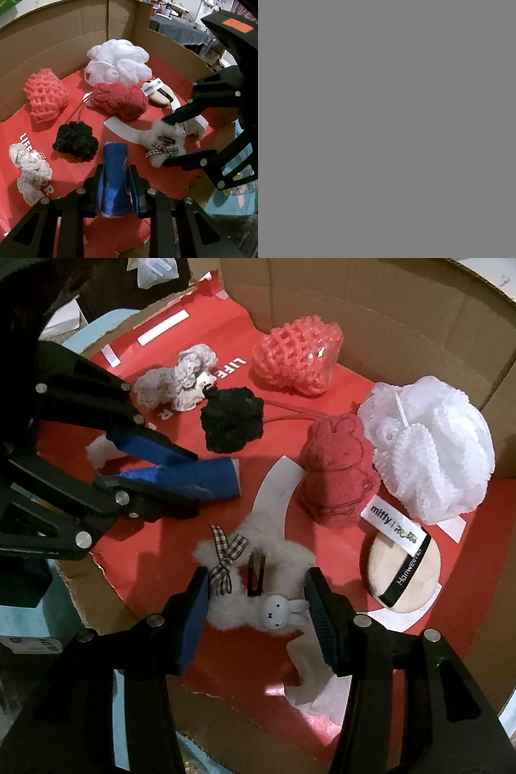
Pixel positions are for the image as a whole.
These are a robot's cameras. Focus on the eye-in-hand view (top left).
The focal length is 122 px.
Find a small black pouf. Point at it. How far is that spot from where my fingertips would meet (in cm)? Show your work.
Where the fingertips would meet: pixel (116, 169), depth ≈ 13.1 cm
Small black pouf: pixel (76, 141), depth ≈ 10.4 cm
Ahead = object depth - fingertip depth = 10.4 - 13.1 = -2.7 cm
Right of the fingertips ≈ -3.5 cm
Down from the fingertips ≈ -3.2 cm
Straight-line distance = sqrt(ahead^2 + right^2 + down^2) = sqrt((-2.7)^2 + (-3.5)^2 + (-3.2)^2) = 5.5 cm
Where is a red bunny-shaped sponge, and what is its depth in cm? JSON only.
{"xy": [120, 99], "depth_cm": 13.4}
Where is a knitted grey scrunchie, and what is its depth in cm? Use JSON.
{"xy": [31, 171], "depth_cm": 9.4}
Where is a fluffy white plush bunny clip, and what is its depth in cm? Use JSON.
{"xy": [163, 143], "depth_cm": 13.0}
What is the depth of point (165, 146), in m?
0.13
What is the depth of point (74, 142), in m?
0.10
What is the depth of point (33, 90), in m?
0.11
